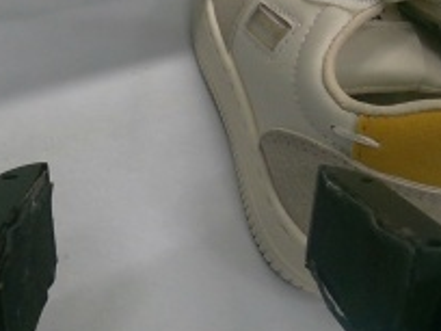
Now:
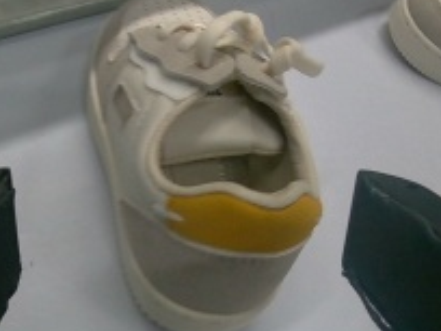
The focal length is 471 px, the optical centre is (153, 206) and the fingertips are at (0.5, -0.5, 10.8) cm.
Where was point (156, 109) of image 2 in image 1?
[326, 21]
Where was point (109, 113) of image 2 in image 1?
[237, 40]
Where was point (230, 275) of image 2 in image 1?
[425, 219]
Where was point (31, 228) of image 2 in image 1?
[141, 166]
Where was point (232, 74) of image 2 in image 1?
out of view
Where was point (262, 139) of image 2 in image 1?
[434, 72]
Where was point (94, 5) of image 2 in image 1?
out of view
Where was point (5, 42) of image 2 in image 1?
out of view
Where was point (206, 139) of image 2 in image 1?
[369, 68]
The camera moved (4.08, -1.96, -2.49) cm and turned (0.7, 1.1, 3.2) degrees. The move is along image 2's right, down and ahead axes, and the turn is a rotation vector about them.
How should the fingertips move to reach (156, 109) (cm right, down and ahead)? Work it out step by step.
Match in image 1: (326, 21)
Lens distortion: small
With the camera's turn undone = (326, 21) rotated by (-0.7, -1.1, -3.2) degrees = (305, 20)
Parallax in x = 305 - 156 = 149 px
Pixels from centre = 305 - 153 = 152 px
Depth = (focal length * move right - pixels from centre * move ahead) / parallax = (471 * 4.08 - 152 * (-2.49)) / 149 = (1921.68 - (-378.48)) / 149 = 2300.16 / 149 = 15.4 cm
Right of the camera = (x - centre x) * depth / focal length = (156 - 153) * 15.4 / 471 = 0.1 cm
Down from the camera = (y - centre y) * depth / focal length = (109 - 206) * 15.4 / 471 = -3.2 cm
Offset = (right, down, depth) - fingertips = (0.1, -3.2, 15.4) - (0.5, -0.5, 10.8) = (-0.4, -2.7, 4.6) cm
Between the fingers? no
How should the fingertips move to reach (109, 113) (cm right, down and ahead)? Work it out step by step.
Match in image 1: (237, 40)
Lens distortion: small
With the camera's turn undone = (237, 40) rotated by (-0.7, -1.1, -3.2) degrees = (218, 43)
Parallax in x = 218 - 109 = 109 px
Pixels from centre = 218 - 153 = 65 px
Depth = (focal length * move right - pixels from centre * move ahead) / parallax = (471 * 4.08 - 65 * (-2.49)) / 109 = (1921.68 - (-161.85)) / 109 = 2083.53 / 109 = 19.1 cm
Right of the camera = (x - centre x) * depth / focal length = (109 - 153) * 19.1 / 471 = -1.8 cm
Down from the camera = (y - centre y) * depth / focal length = (113 - 206) * 19.1 / 471 = -3.8 cm
Offset = (right, down, depth) - fingertips = (-1.8, -3.8, 19.1) - (0.5, -0.5, 10.8) = (-2.3, -3.3, 8.3) cm
Between the fingers? no
